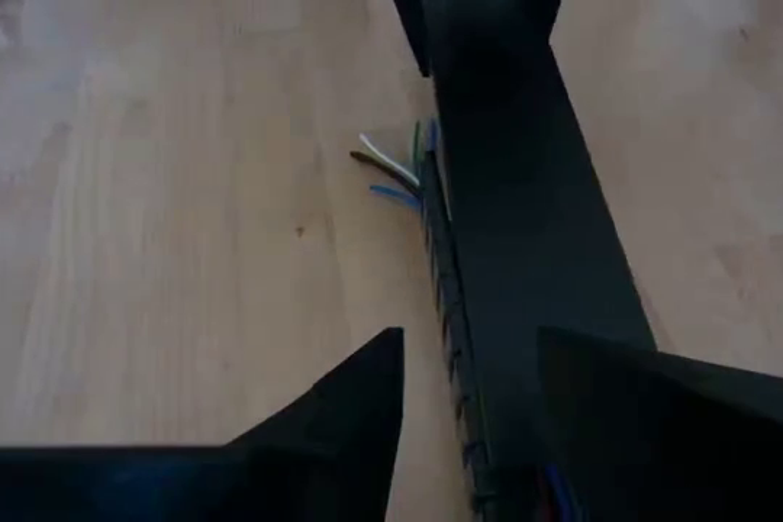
What offset, measured in the gripper's frame, separates the fingertips from the black strip located at (524, 248)? Give it in cm.
right: 1.9 centimeters, then up: 0.9 centimeters, then forward: 4.6 centimeters
